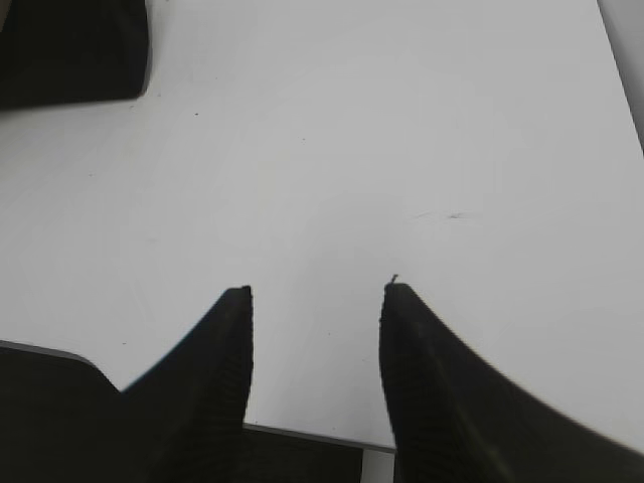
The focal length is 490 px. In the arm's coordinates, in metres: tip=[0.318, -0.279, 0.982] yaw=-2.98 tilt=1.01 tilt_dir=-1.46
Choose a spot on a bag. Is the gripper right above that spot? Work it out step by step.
Bag: at (70, 50)
Spot straight below the gripper: (290, 452)
Gap right in the picture ≈ -0.165 m
Gap up in the picture ≈ 0.263 m
Picture right, in the arm's axes = (cos(yaw), sin(yaw)) = (cos(-2.98), sin(-2.98)) = (-0.987, -0.161)
Picture up, in the arm's axes = (-sin(yaw), cos(yaw)) = (0.161, -0.987)
Move = gap right · picture right + gap up · picture up = -0.165 · (-0.987, -0.161) + 0.263 · (0.161, -0.987) = (0.205, -0.233) m
Target = tip + move = (0.318, -0.279) + (0.205, -0.233) = (0.523, -0.512) m
Distance to move = √(0.205² + (-0.233)²) = 0.310 m
Lined up (within 0.02 m)? 0.310 ≥ 0.02, so no
